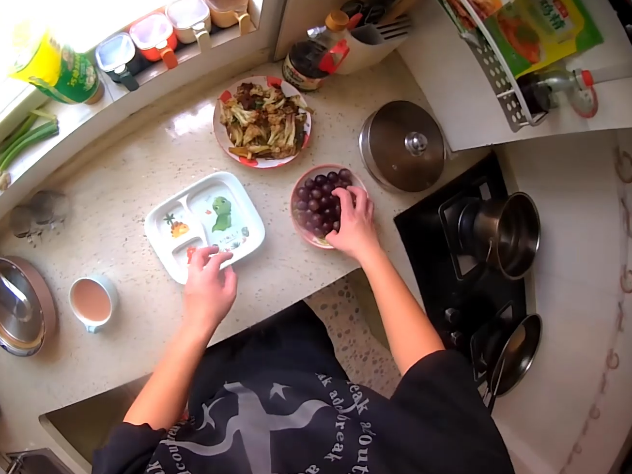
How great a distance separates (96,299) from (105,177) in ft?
0.93

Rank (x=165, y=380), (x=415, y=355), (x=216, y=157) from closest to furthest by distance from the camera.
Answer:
(x=165, y=380), (x=415, y=355), (x=216, y=157)

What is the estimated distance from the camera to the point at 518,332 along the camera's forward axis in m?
0.82

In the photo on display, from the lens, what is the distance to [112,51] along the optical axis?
13.38 inches

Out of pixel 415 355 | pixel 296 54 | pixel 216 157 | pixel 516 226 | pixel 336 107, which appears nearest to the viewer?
pixel 415 355

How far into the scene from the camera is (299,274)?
2.239 feet

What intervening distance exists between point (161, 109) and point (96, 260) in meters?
0.38

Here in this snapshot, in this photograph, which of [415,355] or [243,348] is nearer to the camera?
[415,355]

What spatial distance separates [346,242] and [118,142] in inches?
20.95

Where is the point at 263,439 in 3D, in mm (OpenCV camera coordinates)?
(-47, 227, 276)

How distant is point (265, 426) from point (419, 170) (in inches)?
25.50

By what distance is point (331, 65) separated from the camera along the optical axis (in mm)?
551

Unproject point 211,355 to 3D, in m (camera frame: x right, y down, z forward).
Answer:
(-0.239, 0.286, 0.641)

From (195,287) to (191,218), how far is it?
0.630ft

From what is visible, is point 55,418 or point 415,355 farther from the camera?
point 55,418

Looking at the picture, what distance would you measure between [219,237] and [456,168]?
0.65 m

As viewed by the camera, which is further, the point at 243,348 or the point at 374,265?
the point at 243,348

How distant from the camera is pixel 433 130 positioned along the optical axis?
0.69m

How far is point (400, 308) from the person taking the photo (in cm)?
47.8

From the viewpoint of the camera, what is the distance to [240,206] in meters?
0.62

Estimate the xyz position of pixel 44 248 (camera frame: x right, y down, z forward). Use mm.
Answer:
(-678, 30, 524)

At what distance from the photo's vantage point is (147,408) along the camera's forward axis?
1.093 feet

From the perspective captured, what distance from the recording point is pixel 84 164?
0.50 meters
